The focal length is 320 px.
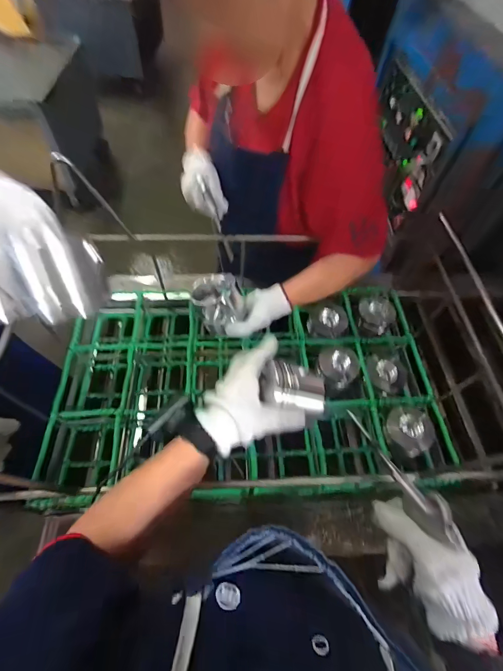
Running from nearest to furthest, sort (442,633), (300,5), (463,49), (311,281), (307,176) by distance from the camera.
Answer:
(442,633) < (300,5) < (307,176) < (311,281) < (463,49)

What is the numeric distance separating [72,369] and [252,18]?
2.329 ft

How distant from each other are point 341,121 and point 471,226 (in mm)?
711

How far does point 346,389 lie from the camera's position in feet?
2.451

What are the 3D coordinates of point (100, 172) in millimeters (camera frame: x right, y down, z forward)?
(-1037, -1114, 2184)

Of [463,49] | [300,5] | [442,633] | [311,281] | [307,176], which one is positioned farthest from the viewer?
[463,49]

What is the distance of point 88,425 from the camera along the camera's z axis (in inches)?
28.07

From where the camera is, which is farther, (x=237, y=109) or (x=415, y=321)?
(x=415, y=321)

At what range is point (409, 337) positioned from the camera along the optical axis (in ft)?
2.545

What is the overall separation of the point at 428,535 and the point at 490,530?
0.394 m

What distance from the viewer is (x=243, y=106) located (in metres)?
0.591

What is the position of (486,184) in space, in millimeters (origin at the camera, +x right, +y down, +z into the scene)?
(586, -377, 796)

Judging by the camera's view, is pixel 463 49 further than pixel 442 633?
Yes

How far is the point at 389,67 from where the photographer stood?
108.3 centimetres

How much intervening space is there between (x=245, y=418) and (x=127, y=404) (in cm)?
38.3

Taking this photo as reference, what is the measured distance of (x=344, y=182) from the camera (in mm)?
546

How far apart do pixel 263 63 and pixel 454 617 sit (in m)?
0.763

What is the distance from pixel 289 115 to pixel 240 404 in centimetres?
48.2

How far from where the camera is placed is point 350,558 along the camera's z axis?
0.582 metres

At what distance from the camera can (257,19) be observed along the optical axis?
457 mm

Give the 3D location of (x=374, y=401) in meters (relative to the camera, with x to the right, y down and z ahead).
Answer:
(0.258, 0.138, 0.669)

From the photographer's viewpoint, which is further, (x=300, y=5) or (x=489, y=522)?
(x=489, y=522)

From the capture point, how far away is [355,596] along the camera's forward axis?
252mm
